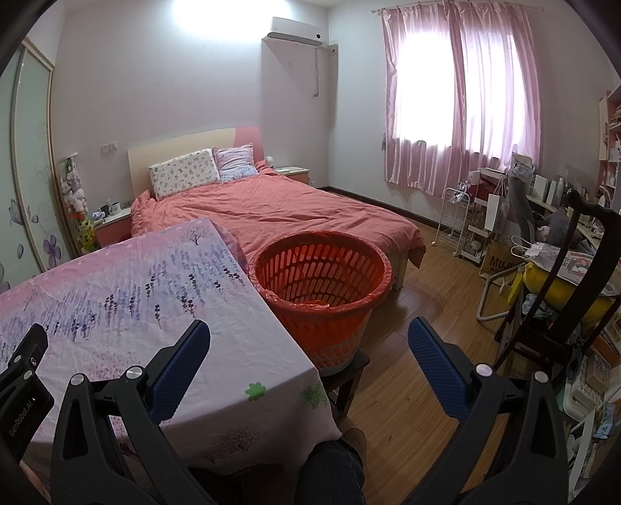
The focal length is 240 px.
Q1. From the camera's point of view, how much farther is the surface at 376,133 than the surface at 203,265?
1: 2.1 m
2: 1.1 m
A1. 1

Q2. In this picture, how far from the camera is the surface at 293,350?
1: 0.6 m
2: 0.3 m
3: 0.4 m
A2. 2

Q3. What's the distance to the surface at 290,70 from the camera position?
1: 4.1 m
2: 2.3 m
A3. 2

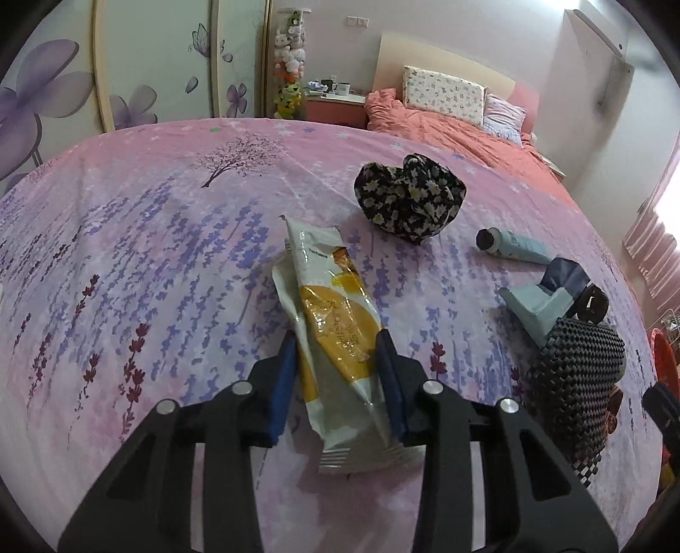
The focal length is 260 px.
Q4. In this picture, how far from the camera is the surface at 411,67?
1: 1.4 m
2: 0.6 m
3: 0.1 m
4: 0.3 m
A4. 1

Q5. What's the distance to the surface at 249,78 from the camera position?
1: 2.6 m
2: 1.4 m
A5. 2

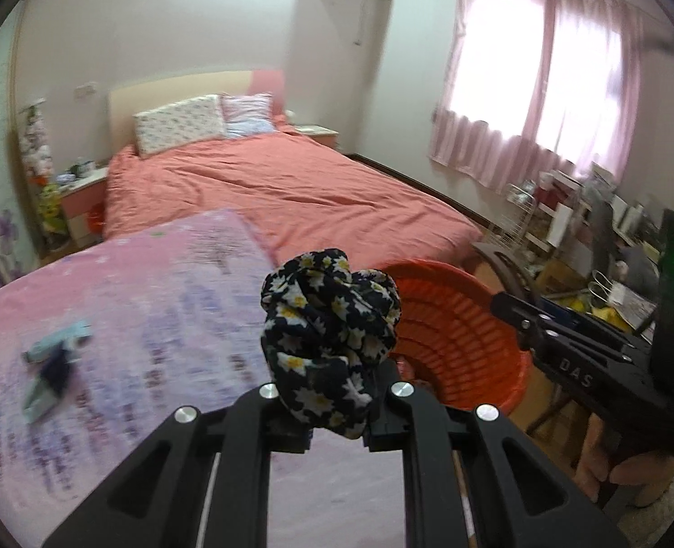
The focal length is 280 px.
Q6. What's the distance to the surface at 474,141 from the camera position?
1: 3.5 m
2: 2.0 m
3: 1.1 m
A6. 2

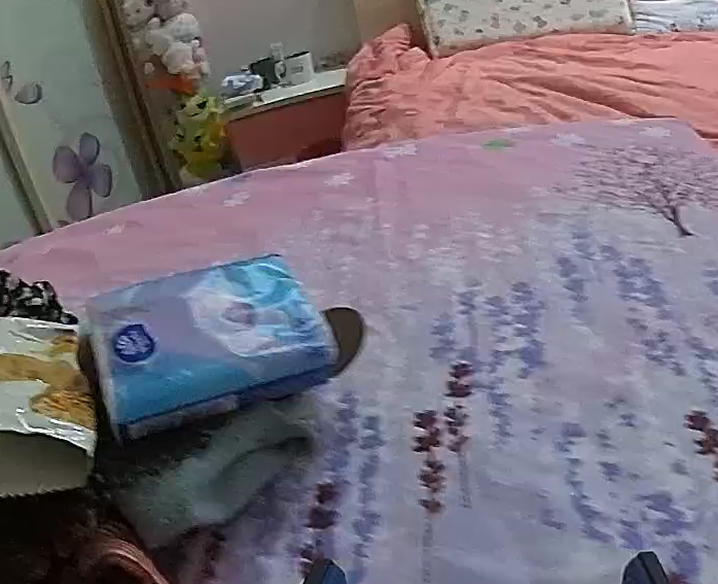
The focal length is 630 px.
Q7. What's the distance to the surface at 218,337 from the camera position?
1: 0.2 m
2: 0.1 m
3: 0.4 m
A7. 1

